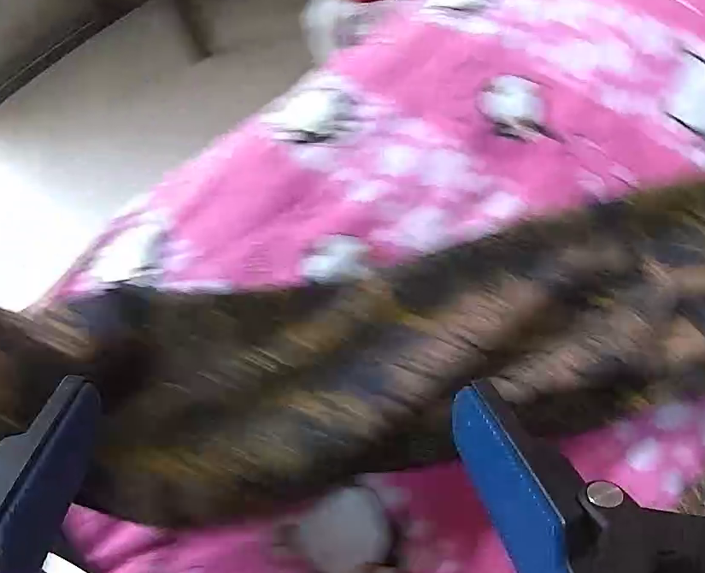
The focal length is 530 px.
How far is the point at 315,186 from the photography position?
0.26 metres

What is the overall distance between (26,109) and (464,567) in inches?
76.21

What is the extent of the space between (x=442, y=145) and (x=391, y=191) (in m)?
0.04

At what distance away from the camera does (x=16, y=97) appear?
1.58 metres

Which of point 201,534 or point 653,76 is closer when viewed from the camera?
point 201,534

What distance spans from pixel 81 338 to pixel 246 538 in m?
0.10

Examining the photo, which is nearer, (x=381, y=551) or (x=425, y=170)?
(x=381, y=551)

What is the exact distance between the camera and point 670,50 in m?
0.22

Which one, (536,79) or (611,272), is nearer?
(611,272)

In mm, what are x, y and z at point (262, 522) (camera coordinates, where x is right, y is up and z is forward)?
(-31, -90, 185)

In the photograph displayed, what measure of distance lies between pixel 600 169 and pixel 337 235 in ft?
0.43

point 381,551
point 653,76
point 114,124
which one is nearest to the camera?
point 381,551

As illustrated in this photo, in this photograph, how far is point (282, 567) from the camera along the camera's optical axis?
6.92 inches

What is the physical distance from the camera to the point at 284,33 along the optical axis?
141.8 centimetres

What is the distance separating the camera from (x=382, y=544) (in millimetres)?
175

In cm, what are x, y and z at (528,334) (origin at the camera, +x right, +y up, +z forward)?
(6.8, -1.9, 19.6)

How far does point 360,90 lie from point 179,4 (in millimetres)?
1251

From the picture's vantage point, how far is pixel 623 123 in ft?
0.77

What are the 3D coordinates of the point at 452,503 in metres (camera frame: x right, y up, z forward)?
(0.038, -0.078, 0.178)

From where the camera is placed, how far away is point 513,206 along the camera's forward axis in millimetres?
233

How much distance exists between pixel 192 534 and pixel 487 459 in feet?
0.44

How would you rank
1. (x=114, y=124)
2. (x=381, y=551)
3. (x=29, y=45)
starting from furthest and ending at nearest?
(x=29, y=45) > (x=114, y=124) > (x=381, y=551)

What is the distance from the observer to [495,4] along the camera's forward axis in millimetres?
293
